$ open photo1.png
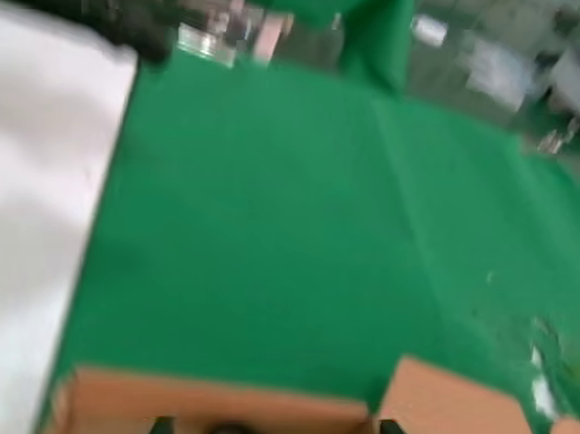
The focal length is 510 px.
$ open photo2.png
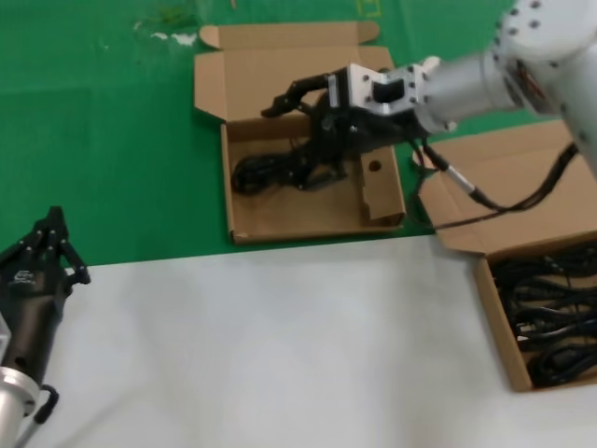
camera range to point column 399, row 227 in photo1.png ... 51.7 cm
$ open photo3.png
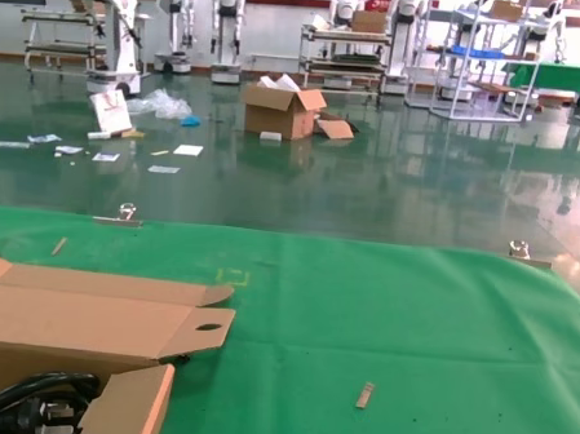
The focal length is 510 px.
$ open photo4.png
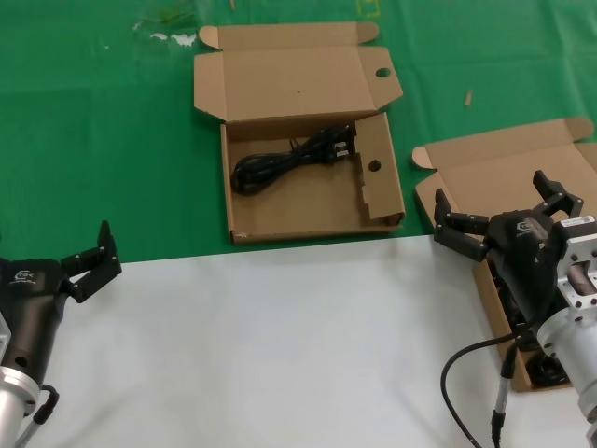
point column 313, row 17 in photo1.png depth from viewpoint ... 126.0 cm
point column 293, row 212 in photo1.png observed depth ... 47.6 cm
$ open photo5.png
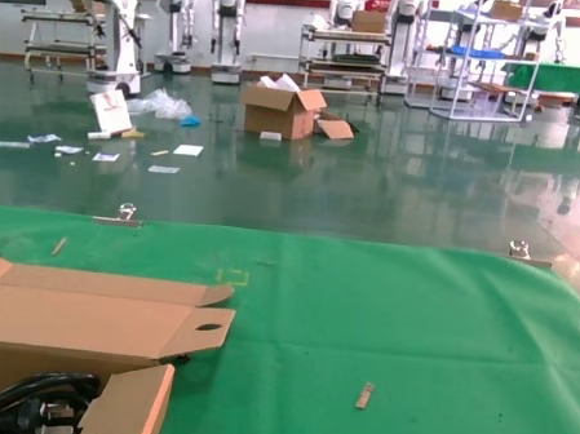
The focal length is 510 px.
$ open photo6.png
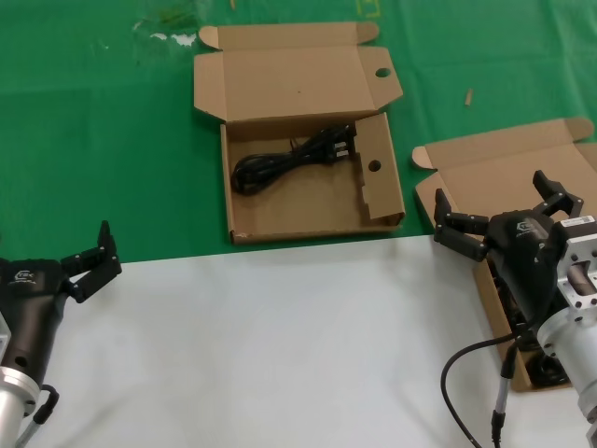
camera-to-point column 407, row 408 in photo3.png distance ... 43.5 cm
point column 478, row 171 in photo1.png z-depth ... 64.9 cm
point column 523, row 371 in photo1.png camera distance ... 44.4 cm
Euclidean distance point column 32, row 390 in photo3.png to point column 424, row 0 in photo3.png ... 576.1 cm
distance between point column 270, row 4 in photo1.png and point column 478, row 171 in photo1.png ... 77.2 cm
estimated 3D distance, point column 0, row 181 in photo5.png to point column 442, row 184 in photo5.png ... 288.8 cm
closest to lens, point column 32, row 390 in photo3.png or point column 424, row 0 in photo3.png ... Point column 32, row 390 in photo3.png
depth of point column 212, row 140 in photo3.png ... 403.7 cm
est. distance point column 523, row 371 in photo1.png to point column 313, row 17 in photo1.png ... 103.4 cm
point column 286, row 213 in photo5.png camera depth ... 293.7 cm
